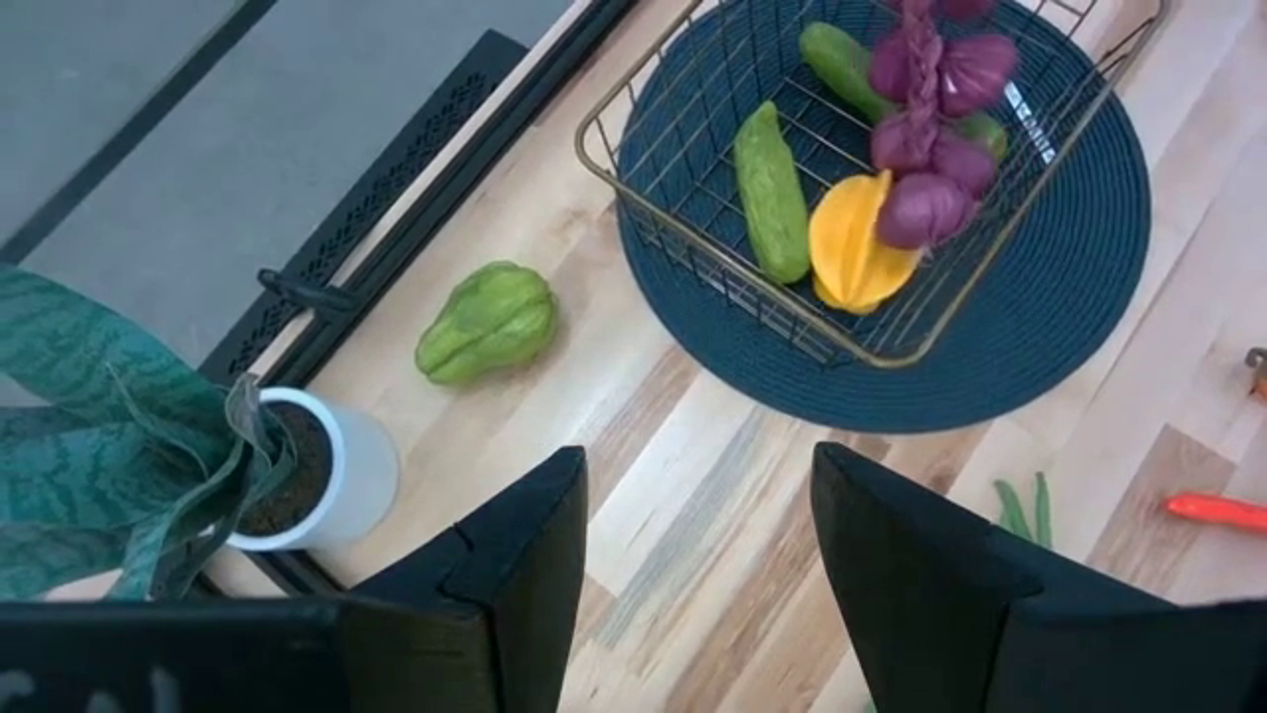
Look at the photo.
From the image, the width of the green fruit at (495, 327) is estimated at 6.1 centimeters.
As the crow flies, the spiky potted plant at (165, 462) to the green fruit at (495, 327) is 18.6 centimeters.
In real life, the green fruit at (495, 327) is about 10.4 centimeters long.
